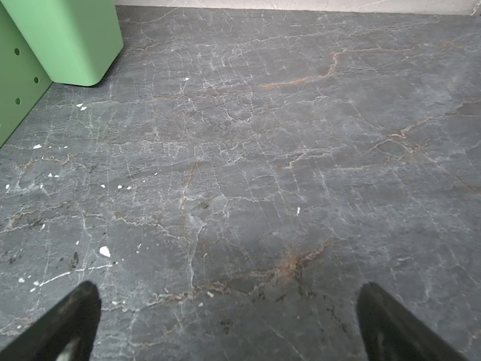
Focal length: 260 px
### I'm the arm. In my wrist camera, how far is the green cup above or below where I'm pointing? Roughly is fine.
3 in up

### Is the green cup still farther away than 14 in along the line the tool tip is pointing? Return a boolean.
False

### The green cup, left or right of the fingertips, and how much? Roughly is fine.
6 in left

